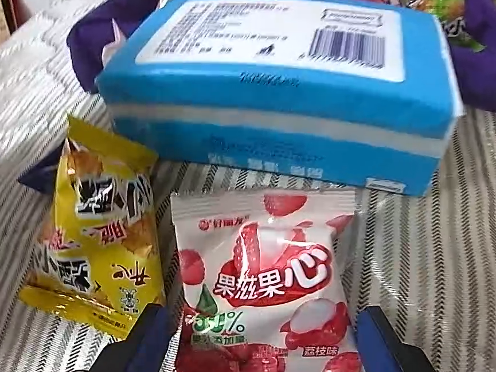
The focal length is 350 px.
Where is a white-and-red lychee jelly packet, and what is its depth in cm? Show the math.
Location: (265, 289)
Opposite edges: (183, 289), (343, 285)
Apparent size = √((343 - 183)² + (289 - 285)²) = 160 px
Real size ≈ 5.5 cm
Distance from the camera = focal length · real size / apparent size = 350 · 5.5 / 160 = 12.0 cm
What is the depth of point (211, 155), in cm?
16.6
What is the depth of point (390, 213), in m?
0.152
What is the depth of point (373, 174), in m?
0.149
